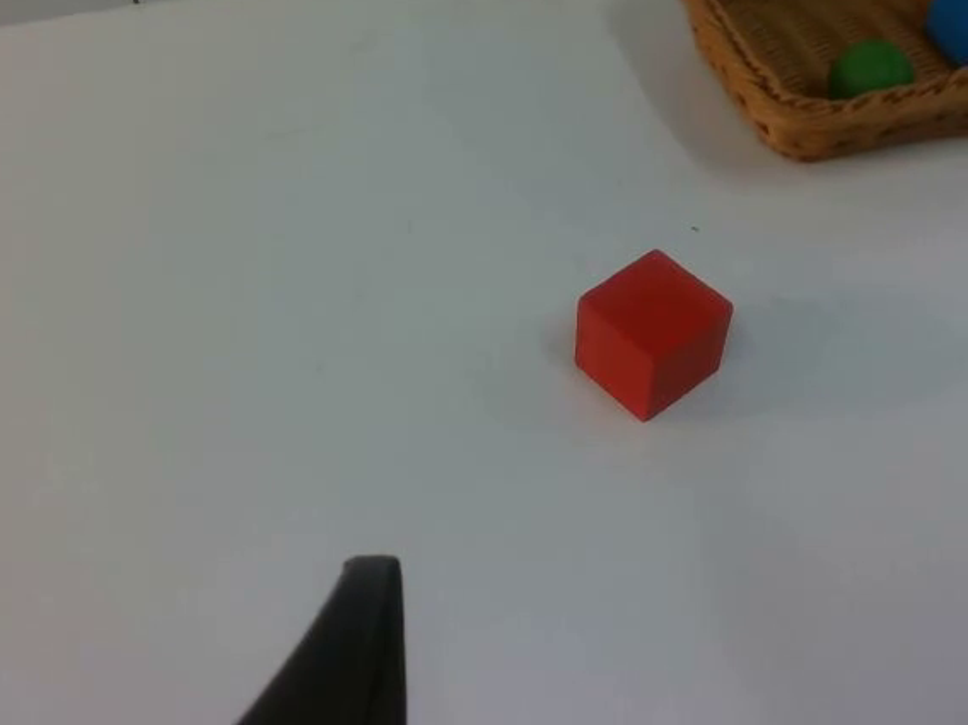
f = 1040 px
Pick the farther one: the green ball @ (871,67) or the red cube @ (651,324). the green ball
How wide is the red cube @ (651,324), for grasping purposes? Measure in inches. 2.7 in
